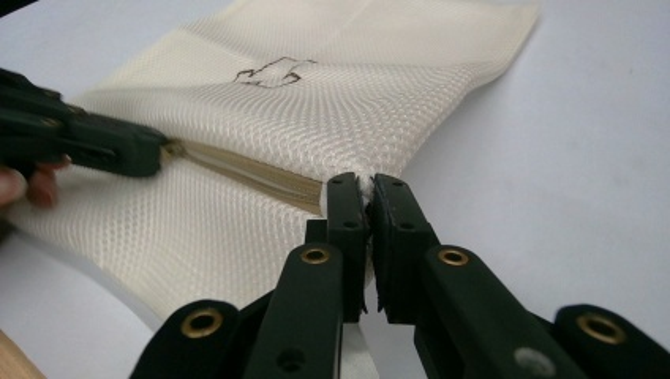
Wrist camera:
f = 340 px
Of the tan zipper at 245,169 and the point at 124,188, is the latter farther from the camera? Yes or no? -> yes
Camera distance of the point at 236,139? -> 16.4 cm
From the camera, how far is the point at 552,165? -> 19.5 cm
